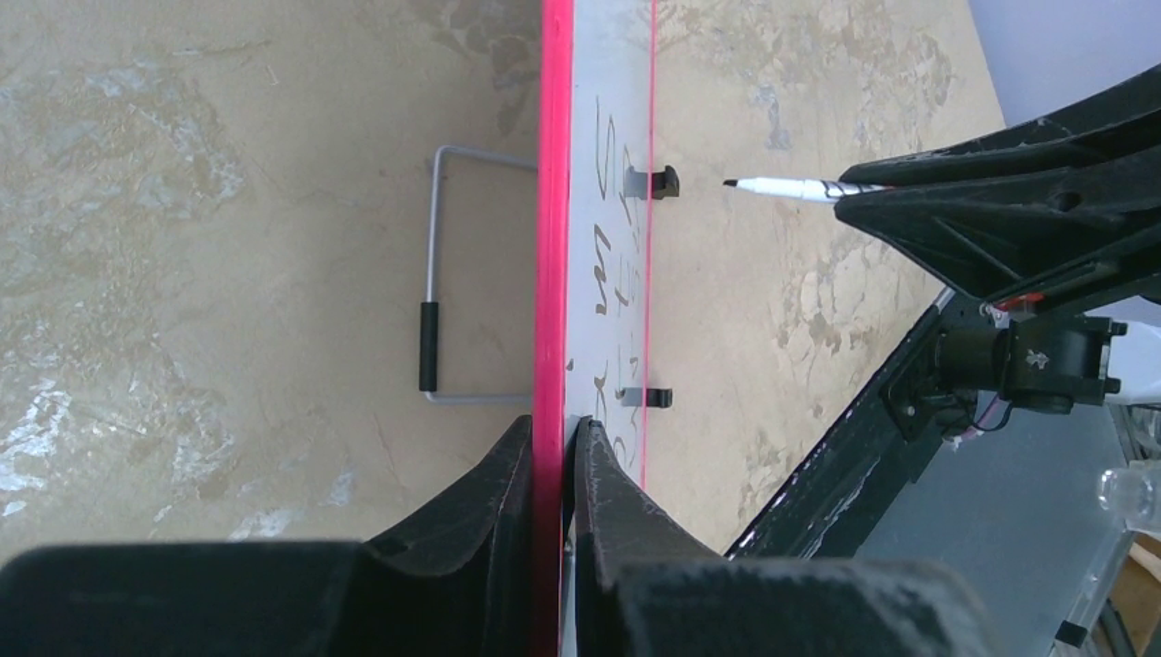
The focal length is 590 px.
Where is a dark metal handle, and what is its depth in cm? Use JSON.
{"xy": [429, 308], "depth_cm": 34.9}
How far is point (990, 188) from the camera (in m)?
0.226
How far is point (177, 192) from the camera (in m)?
0.288
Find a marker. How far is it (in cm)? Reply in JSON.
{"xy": [808, 190], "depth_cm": 25.9}
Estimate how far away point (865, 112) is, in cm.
55.9
